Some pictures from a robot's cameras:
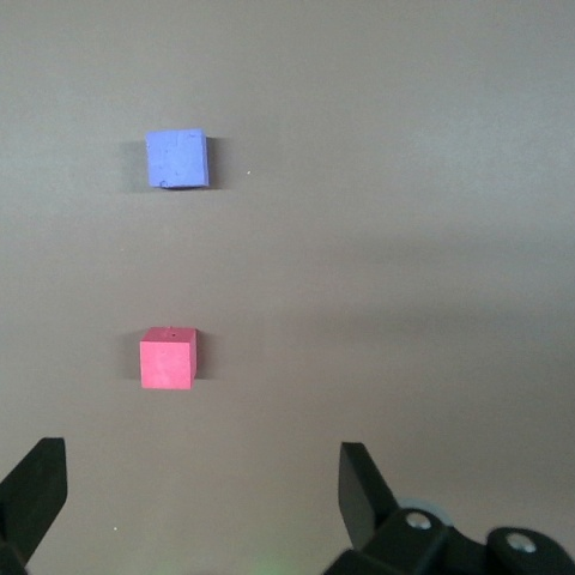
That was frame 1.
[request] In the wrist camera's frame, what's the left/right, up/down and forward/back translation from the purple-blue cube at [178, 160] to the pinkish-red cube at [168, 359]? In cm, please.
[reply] Left by 1.7cm, down by 22.4cm, forward by 4.6cm.
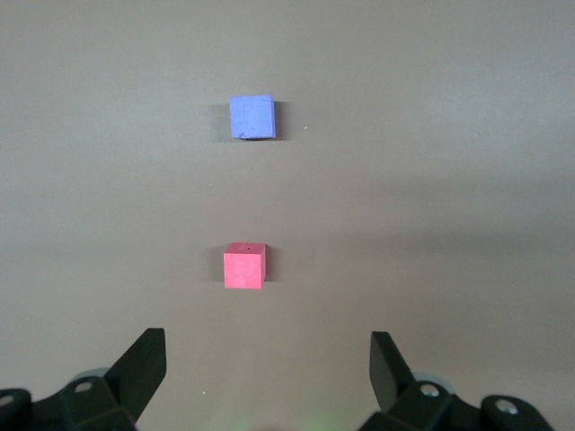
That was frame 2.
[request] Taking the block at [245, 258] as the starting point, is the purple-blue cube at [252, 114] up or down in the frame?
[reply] Up.
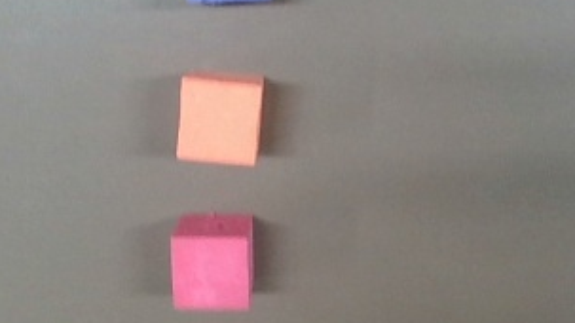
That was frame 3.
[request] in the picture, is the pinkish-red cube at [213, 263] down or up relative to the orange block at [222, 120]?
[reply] Down.
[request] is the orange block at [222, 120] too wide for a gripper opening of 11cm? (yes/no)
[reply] No.
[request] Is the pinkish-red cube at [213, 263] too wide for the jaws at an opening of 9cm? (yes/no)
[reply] No.
